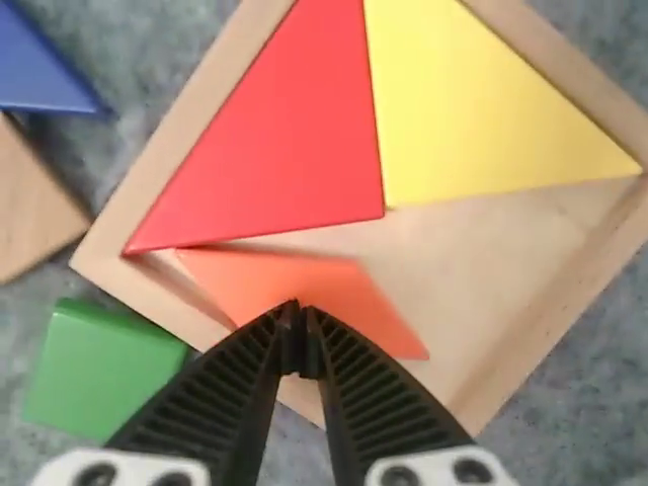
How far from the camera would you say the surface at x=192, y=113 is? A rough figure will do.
Approximately 11cm.
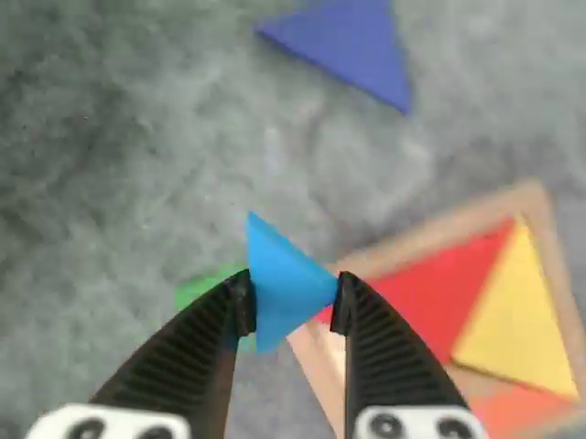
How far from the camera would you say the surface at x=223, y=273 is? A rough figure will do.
Approximately 17cm.
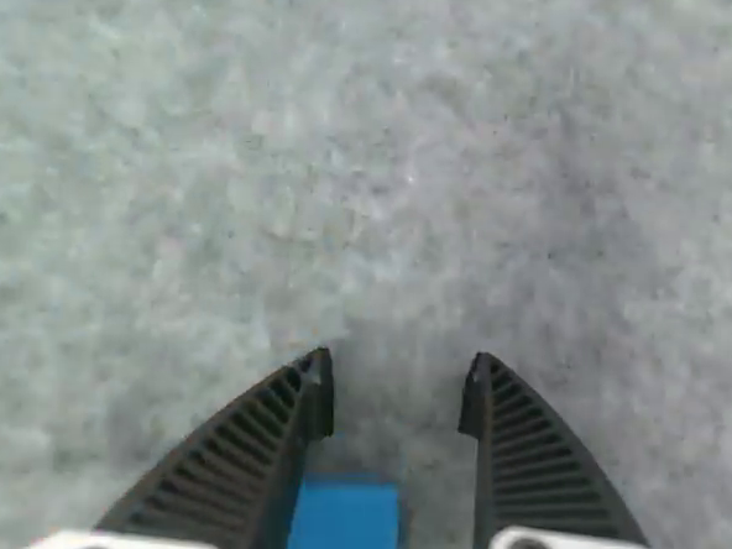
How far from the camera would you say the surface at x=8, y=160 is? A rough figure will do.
Approximately 13cm.
